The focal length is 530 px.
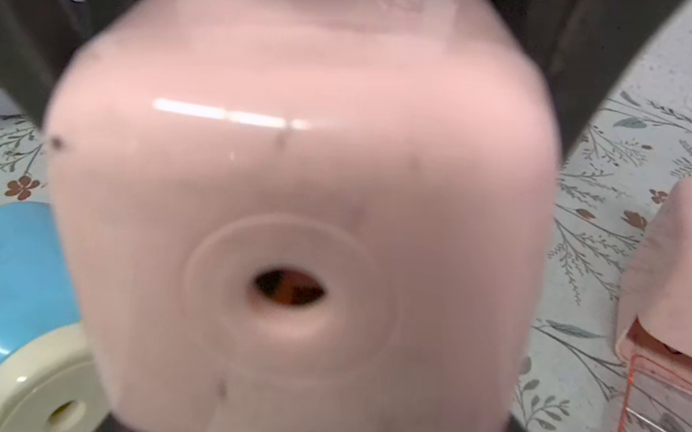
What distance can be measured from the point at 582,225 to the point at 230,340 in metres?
0.338

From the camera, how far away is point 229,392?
64mm

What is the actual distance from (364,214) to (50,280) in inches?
5.55

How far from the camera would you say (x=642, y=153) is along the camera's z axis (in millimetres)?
429

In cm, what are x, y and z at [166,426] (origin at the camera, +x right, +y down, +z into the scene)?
(-2.2, 2.4, 6.9)

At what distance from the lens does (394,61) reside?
0.156ft

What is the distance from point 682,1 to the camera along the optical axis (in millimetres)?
49

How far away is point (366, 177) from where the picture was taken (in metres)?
0.047

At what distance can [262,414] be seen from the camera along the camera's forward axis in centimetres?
6.6

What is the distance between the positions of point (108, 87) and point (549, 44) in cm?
4.6

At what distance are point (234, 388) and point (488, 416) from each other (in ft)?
0.097

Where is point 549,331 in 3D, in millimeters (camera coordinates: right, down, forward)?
(103, 52, 290)

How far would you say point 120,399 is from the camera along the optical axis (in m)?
0.067

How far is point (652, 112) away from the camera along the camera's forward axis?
0.480m

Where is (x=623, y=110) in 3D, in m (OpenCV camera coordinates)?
(0.243, -0.090, 0.476)

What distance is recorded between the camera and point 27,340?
0.143 metres

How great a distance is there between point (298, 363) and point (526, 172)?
31 millimetres
